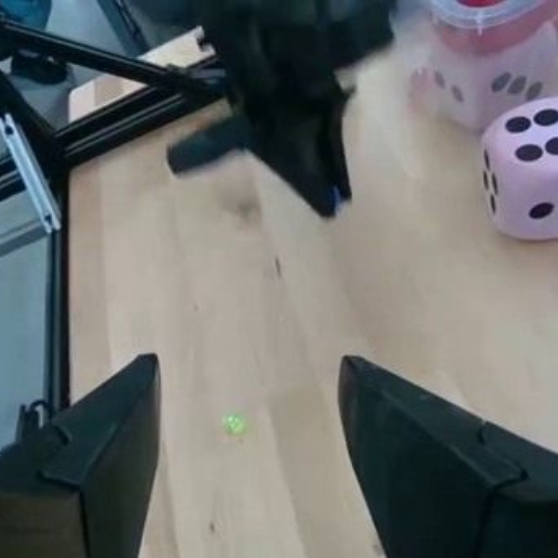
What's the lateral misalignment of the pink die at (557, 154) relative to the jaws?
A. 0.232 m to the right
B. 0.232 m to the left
A
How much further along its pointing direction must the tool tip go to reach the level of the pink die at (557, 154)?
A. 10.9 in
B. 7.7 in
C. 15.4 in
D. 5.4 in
A
